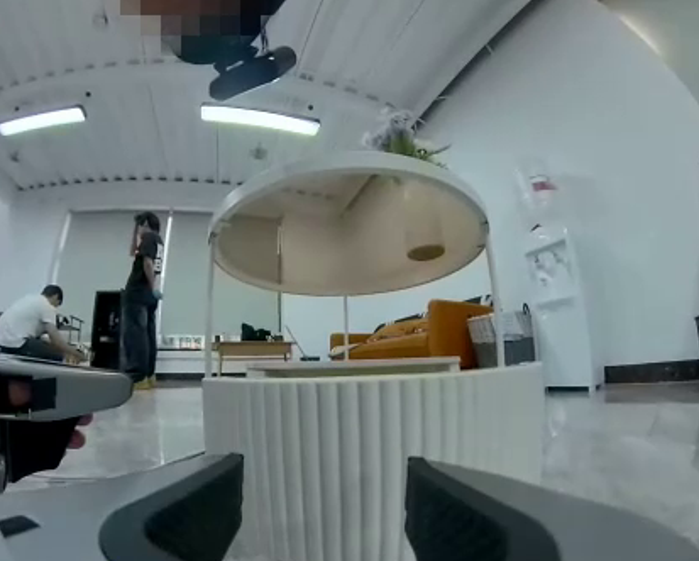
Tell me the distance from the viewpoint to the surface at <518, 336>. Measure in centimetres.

I'd estimate 115.2 centimetres.

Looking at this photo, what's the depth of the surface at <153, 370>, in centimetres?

Roughly 183.4 centimetres from the viewpoint.

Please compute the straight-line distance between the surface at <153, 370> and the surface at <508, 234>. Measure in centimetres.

That's roughly 312.2 centimetres.

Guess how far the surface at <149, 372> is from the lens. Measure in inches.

Approximately 69.4 inches.

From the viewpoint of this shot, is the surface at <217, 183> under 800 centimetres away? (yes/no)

yes

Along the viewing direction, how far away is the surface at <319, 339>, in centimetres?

It's 357.3 centimetres away.

